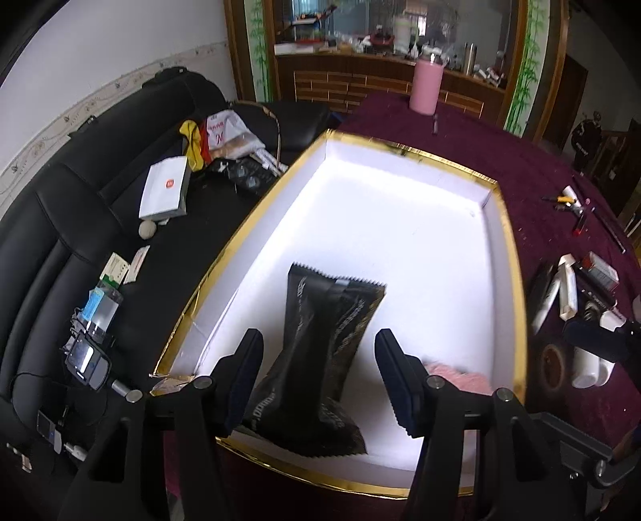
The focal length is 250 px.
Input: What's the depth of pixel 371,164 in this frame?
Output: Depth: 275 millimetres.
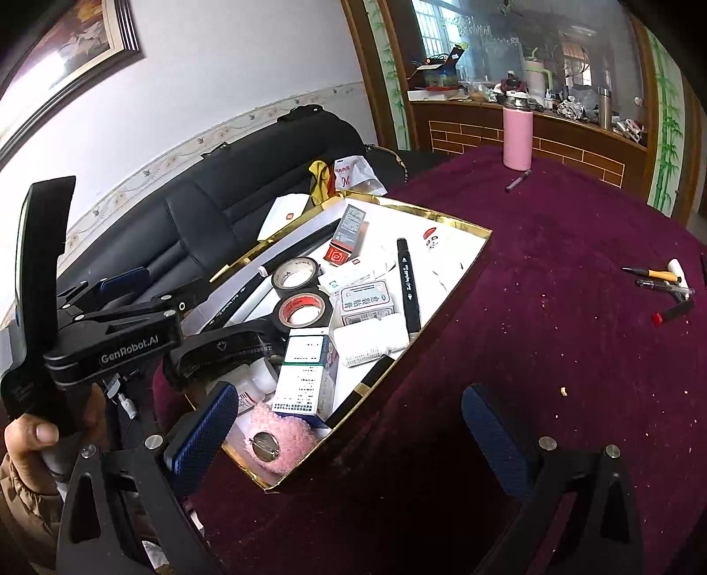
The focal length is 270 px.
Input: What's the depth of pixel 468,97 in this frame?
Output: Depth: 907 millimetres.
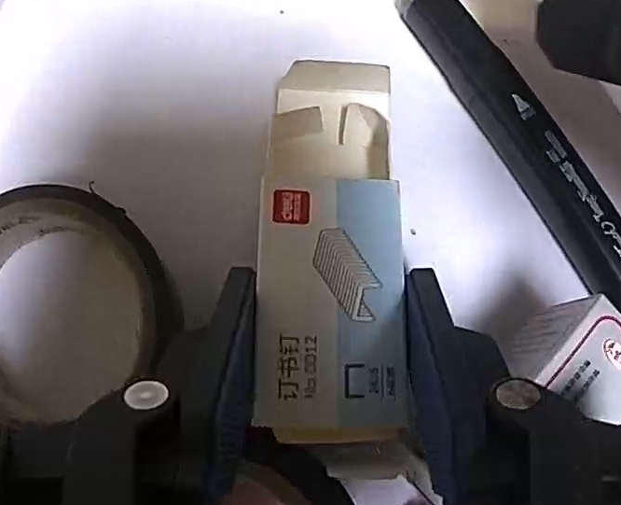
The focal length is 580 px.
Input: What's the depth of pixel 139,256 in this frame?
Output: Depth: 117 millimetres.
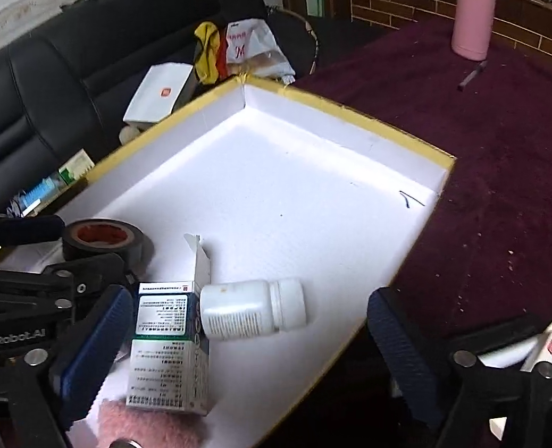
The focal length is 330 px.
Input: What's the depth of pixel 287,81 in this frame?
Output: Depth: 1025 millimetres.
